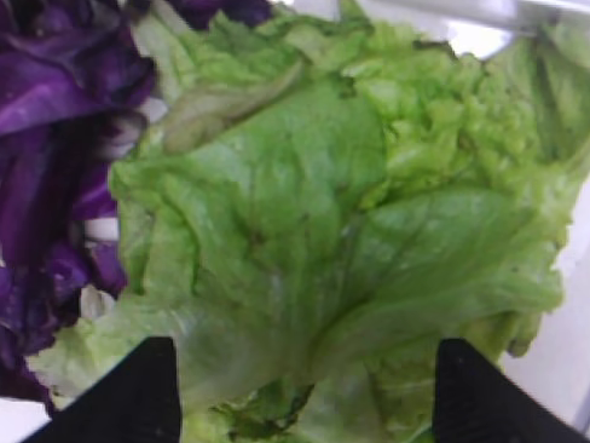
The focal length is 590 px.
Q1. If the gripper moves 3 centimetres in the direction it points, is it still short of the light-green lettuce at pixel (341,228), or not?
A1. no

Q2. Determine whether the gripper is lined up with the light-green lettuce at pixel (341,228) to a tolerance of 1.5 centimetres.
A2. no

